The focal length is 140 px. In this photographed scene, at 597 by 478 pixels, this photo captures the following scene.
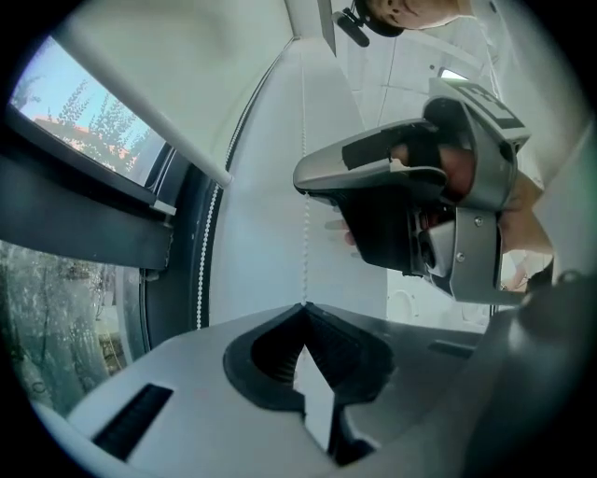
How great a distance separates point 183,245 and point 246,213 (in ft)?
0.320

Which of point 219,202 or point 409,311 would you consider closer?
point 219,202

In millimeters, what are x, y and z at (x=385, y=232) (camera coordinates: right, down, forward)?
(77, -5, 115)

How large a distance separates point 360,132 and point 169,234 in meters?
0.324

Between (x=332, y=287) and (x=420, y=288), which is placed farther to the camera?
(x=420, y=288)

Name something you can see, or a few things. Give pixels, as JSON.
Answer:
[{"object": "window", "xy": [65, 317]}]

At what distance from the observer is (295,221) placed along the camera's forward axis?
6.75 inches

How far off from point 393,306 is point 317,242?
149.1 cm

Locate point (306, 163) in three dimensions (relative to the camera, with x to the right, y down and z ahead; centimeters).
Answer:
(0.5, -6.4, 11.3)

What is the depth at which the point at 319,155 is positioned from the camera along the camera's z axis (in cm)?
10.6

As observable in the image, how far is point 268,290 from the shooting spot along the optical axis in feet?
0.524

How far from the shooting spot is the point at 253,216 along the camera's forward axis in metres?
0.185

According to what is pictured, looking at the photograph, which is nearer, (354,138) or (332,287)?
(354,138)

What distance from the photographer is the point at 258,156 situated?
208 millimetres

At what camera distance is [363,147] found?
0.283 ft

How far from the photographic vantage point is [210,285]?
0.174 meters

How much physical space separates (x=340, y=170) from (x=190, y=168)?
220 mm

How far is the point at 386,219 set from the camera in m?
0.112
